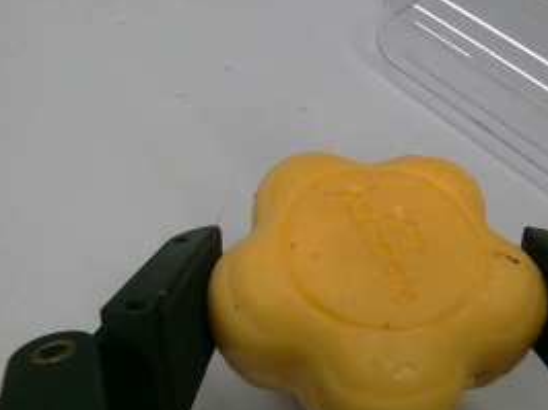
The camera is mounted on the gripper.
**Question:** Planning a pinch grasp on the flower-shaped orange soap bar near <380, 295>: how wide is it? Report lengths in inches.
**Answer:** About 2in

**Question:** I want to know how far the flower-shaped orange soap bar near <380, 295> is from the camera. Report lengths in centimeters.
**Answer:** About 7cm

